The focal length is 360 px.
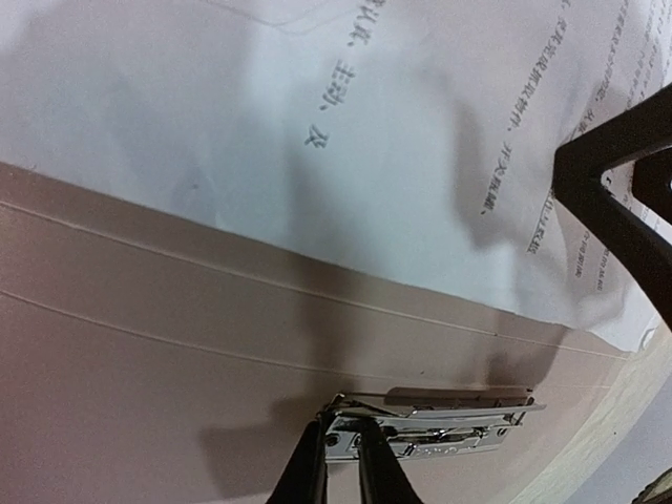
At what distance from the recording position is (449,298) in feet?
0.301

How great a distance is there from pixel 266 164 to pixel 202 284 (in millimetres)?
27

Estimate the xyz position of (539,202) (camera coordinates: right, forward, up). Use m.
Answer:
(0.055, 0.087, 0.013)

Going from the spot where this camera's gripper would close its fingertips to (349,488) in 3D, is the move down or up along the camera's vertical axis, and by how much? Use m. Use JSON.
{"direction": "down", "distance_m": 0.039}

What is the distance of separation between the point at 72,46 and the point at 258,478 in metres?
0.124

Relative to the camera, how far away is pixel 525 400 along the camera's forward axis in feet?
0.415

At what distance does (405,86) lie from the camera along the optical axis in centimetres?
6.4

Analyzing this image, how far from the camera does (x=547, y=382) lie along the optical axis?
5.29 inches

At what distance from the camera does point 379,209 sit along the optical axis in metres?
0.073

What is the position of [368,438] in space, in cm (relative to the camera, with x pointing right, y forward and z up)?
(0.8, 8.1, -4.7)

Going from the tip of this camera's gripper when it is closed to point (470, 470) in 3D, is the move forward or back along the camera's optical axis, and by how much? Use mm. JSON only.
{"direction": "forward", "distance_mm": 54}

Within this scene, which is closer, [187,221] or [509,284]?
[187,221]

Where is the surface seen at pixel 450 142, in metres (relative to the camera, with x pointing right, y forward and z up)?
(0.024, 0.072, 0.023)

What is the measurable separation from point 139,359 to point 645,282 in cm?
11.2

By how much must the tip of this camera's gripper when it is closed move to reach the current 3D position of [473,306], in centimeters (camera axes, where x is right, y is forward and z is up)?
(3.7, 0.3, 3.7)

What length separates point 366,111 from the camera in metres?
0.064

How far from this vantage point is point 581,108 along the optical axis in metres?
0.080

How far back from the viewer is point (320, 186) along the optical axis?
6.7cm

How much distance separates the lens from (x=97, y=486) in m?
0.081

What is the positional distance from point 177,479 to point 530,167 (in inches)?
5.39

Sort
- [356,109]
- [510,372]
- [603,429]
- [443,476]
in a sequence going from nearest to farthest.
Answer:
1. [356,109]
2. [510,372]
3. [443,476]
4. [603,429]

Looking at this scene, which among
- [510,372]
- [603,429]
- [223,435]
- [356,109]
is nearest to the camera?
[356,109]

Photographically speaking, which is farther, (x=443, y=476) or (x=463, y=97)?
(x=443, y=476)

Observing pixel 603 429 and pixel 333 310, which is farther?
pixel 603 429

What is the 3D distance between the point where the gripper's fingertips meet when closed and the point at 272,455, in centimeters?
2.3

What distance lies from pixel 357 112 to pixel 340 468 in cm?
11.1

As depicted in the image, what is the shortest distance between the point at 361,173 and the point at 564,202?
58mm
